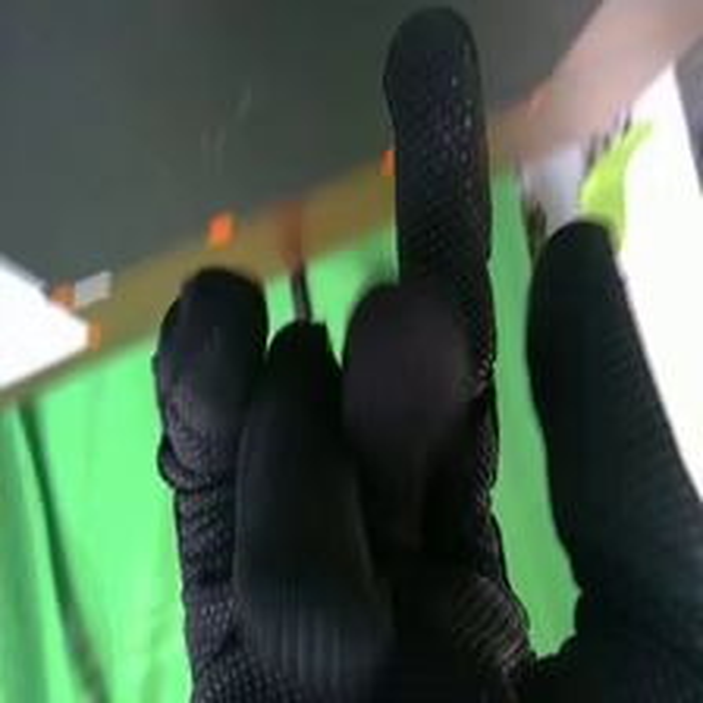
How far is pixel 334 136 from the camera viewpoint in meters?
0.231

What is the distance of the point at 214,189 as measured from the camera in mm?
219

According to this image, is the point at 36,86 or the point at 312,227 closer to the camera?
the point at 36,86

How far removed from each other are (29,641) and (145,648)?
330 millimetres

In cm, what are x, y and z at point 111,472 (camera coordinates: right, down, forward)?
(-76.5, 21.8, 110.4)

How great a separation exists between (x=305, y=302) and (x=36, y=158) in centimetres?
29.9

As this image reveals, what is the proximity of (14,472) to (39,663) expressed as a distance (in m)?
0.331

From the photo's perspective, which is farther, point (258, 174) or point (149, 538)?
point (149, 538)

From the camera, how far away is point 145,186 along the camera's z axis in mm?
192

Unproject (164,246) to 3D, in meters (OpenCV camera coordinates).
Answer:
(-0.127, -0.039, 0.236)

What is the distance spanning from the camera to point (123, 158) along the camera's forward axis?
173 millimetres

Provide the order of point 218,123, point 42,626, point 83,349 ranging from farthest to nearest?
point 42,626, point 83,349, point 218,123

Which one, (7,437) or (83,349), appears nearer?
(83,349)

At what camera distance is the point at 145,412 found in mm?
1126

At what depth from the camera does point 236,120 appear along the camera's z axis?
0.188m

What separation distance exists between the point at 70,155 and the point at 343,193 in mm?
177

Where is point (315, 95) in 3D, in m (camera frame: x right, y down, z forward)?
(-0.022, -0.080, 0.199)

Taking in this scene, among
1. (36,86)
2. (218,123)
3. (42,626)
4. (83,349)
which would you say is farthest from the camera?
(42,626)

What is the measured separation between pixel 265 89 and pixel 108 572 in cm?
123.9

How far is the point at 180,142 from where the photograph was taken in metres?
0.181

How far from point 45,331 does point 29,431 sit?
1.155 metres

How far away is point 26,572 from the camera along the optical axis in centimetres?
105.9

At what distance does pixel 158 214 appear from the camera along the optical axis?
0.211 metres
